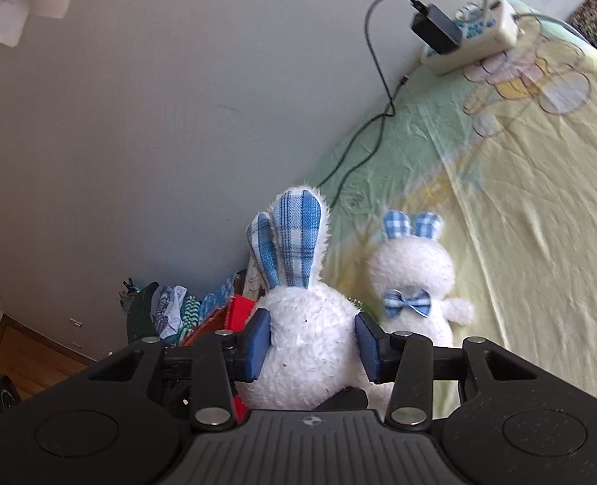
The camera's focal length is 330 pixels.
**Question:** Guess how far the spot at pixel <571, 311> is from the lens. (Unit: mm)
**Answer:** 175

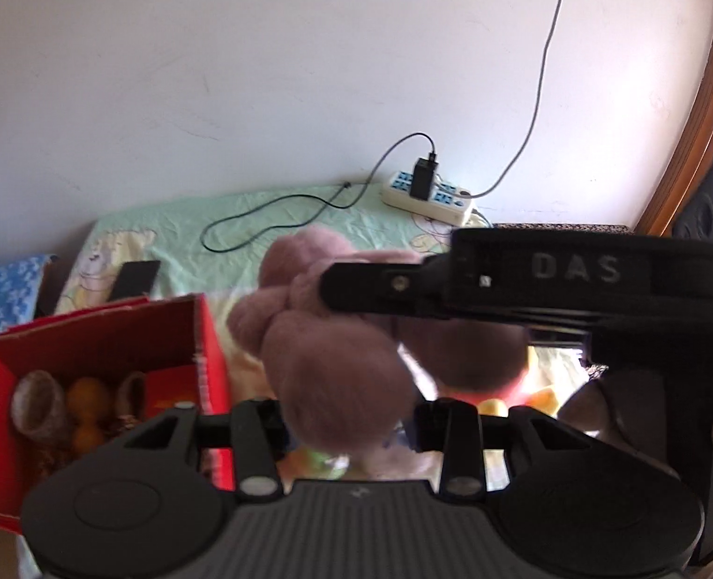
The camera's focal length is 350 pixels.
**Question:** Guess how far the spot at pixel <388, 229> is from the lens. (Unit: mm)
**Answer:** 589

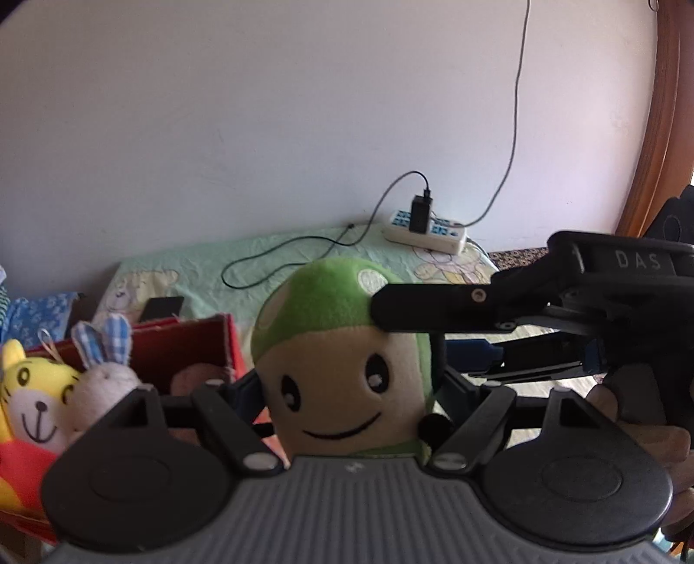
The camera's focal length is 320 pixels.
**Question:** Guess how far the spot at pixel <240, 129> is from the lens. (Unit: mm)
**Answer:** 517

